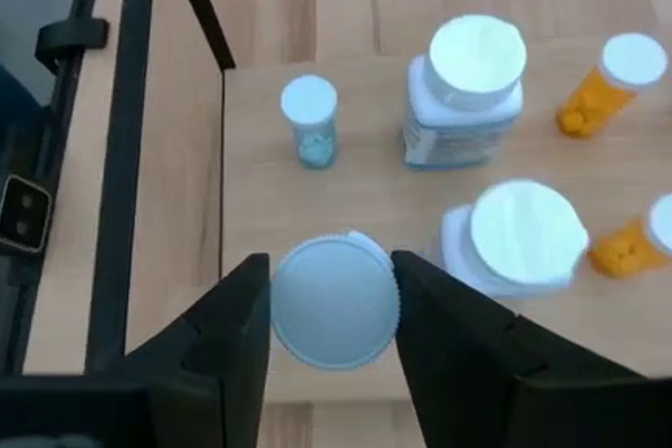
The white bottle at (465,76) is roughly 5 centimeters across.
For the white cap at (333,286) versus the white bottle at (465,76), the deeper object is the white bottle.
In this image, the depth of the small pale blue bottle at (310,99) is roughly 23 centimeters.
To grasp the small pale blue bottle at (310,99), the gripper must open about 2 centimeters.
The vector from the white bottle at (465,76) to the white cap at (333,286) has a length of 14 centimeters.
